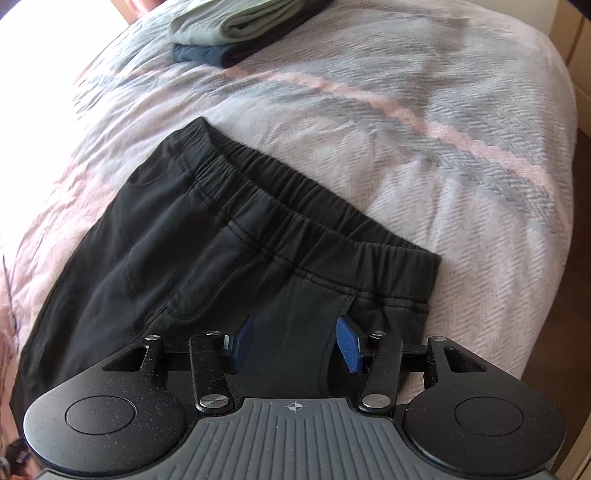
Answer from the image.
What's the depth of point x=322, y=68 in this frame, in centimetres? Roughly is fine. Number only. 32
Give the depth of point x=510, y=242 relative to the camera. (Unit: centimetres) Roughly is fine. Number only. 19
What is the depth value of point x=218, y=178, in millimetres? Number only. 268
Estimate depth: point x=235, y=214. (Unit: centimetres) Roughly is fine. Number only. 26
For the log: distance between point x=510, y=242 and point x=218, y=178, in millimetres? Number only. 289
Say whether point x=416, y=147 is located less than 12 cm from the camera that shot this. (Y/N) N
